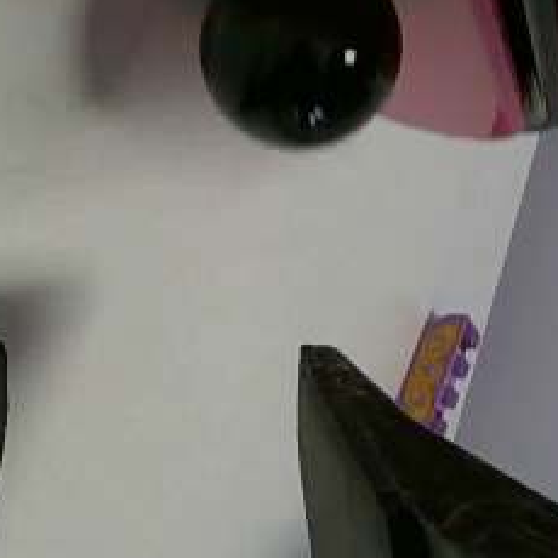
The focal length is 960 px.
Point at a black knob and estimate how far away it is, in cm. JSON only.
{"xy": [302, 30], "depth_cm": 13.4}
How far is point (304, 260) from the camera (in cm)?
28.7
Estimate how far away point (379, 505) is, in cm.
8.4
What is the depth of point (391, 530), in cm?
8.0
